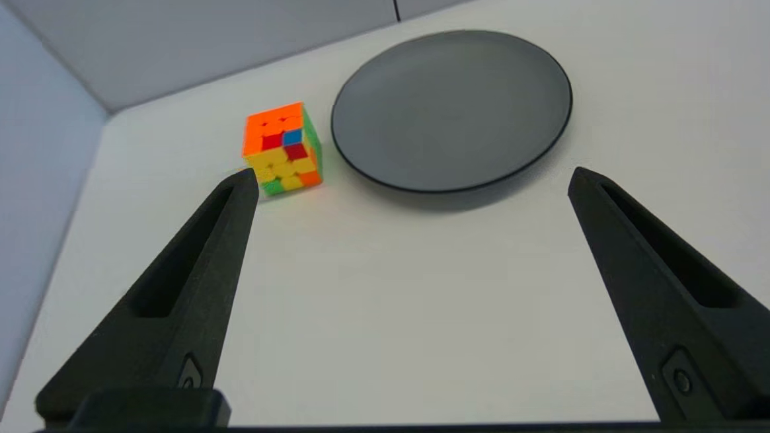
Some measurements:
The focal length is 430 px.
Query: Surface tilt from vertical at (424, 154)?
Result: approx. 87°
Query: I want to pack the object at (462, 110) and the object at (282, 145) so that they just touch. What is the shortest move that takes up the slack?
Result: approx. 0.014 metres
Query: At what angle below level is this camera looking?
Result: approx. 52°
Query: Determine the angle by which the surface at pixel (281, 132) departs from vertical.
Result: approx. 89°
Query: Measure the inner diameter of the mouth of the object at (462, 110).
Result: approx. 0.204 metres
